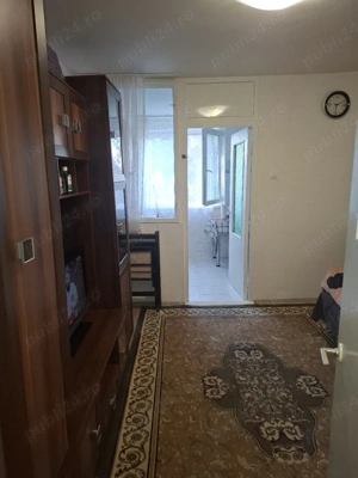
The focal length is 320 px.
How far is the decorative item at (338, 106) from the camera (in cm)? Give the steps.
Endpoints: (336, 90), (336, 119)
Actual size ≈ 30.2 cm
Size in pixels = 119 − 90 = 29 px
Depth = focal length × actual size / size in pixels = 320 × 30.2 / 29 = 333.2 cm
